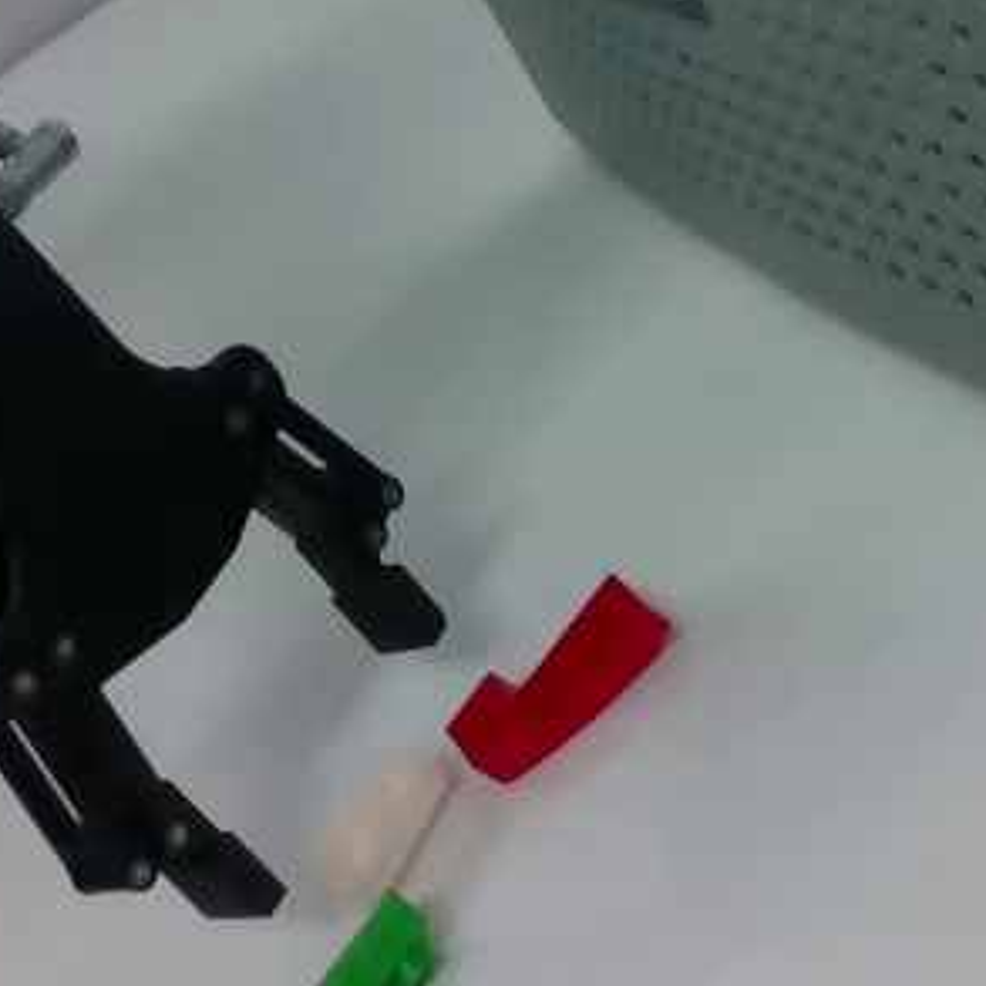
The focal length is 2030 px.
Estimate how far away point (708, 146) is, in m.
0.470
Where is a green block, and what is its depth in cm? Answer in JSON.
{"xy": [365, 974], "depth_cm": 38.1}
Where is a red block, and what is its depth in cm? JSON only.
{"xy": [563, 674], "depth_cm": 42.2}
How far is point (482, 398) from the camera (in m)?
0.525
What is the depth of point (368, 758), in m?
0.446
